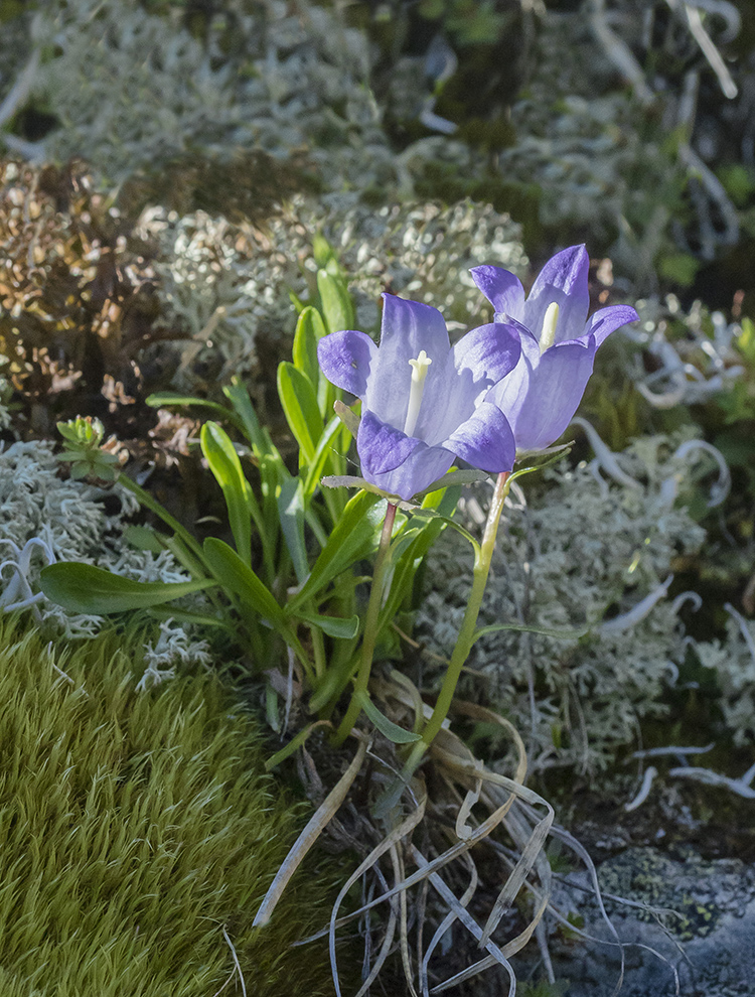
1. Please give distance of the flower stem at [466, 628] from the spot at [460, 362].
40 mm
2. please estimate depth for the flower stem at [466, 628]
173 mm
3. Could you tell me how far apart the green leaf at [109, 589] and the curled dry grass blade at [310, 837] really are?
48 mm
